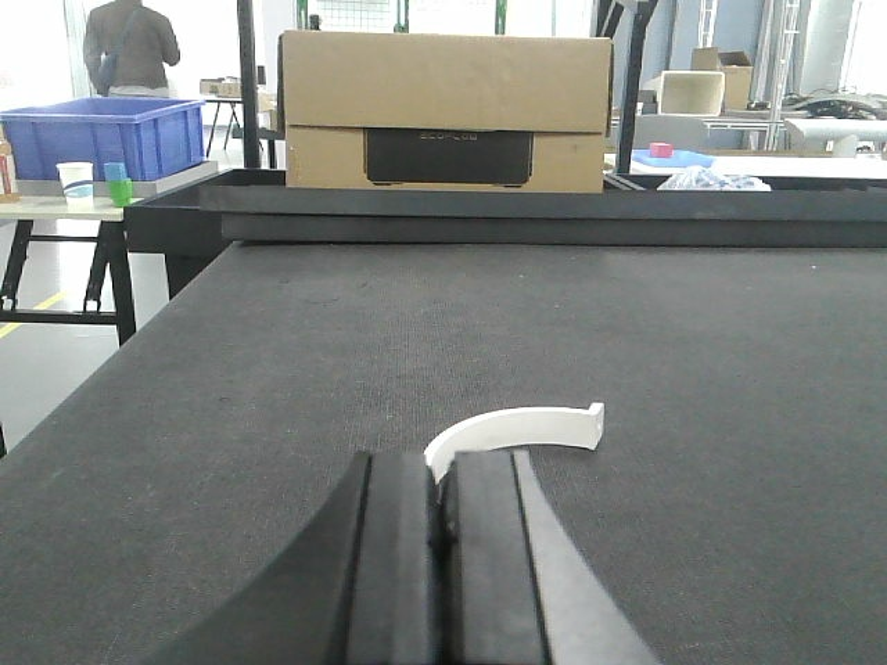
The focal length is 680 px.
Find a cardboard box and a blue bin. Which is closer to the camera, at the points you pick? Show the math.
Cardboard box: pixel (423, 111), depth ≈ 94.6 cm
Blue bin: pixel (146, 132), depth ≈ 148.0 cm
Depths: 94.6 < 148.0
Answer: cardboard box
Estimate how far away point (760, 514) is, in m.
0.388
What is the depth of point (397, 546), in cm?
8.4
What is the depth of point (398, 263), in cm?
87.8
